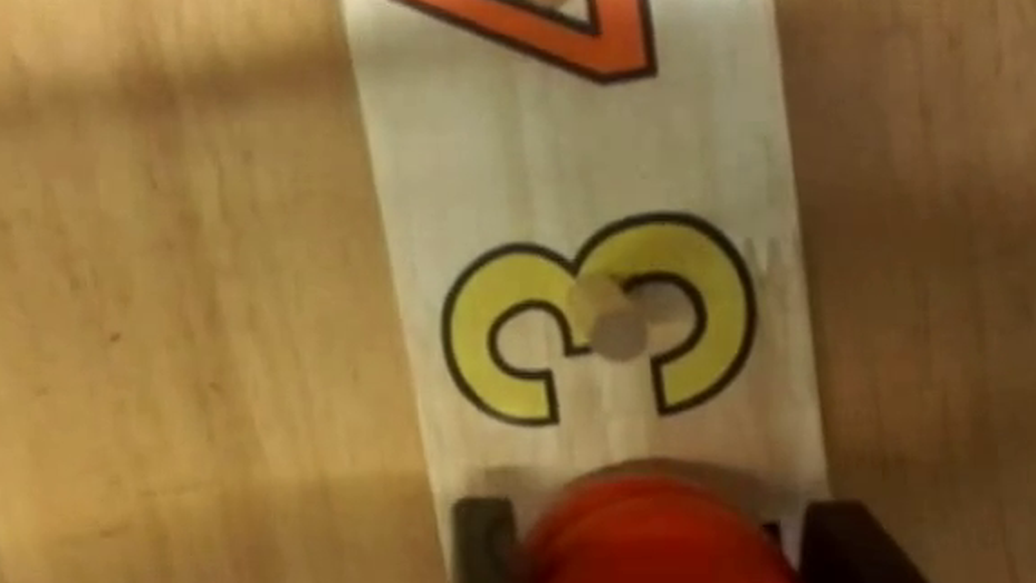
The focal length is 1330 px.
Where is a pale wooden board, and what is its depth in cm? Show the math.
Pixel: (527, 154)
Edges: (369, 149), (782, 102)
Size in the image = sqrt((782 - 369)^2 + (149 - 102)^2) = 416 px
Actual size: about 5.6 cm
Distance = focal length * actual size / size in the image = 1330 * 5.6 / 416 = 17.9 cm
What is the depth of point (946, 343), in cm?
18.6
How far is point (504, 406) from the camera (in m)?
0.19
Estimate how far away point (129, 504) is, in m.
0.20
